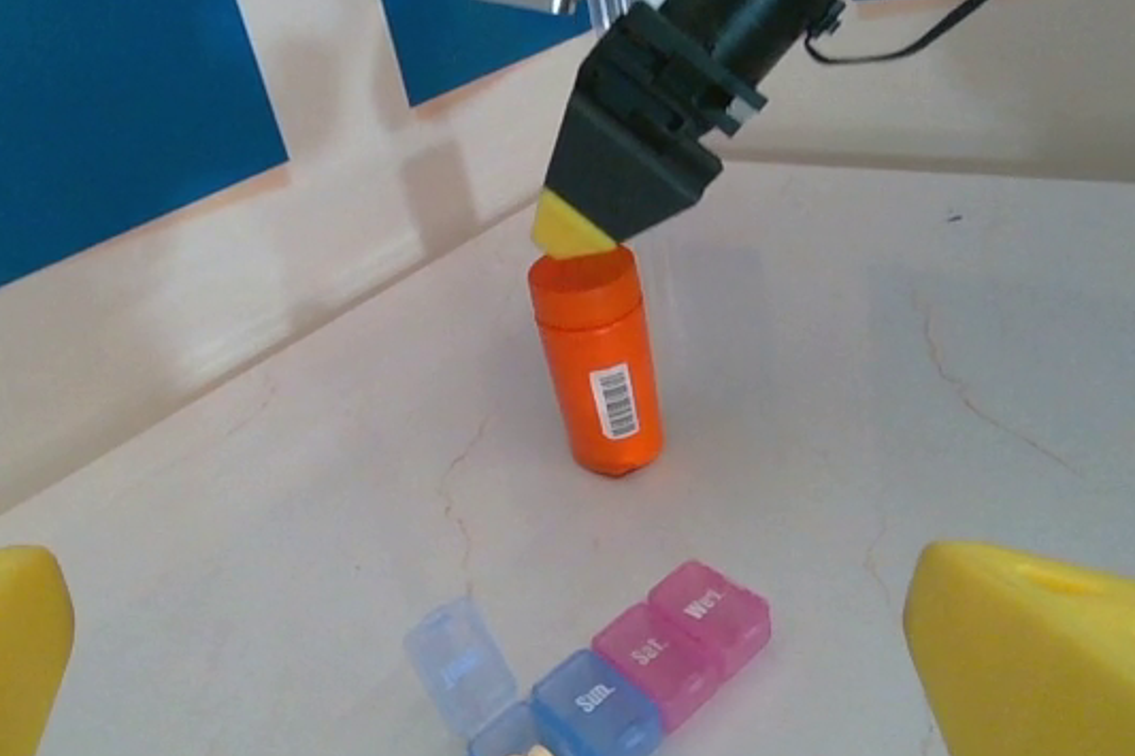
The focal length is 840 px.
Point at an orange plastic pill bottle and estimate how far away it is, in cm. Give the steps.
Location: (586, 299)
Opposite edges: (553, 372), (651, 353)
Size in the image = sqrt((651 - 553)^2 + (372 - 353)^2) = 100 px
Actual size: about 4.6 cm
Depth = focal length * actual size / size in the image = 840 * 4.6 / 100 = 38.6 cm
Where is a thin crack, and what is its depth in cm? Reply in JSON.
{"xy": [935, 356], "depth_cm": 44.2}
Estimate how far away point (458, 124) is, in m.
0.756
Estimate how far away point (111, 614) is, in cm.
41.1
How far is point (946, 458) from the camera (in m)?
0.371
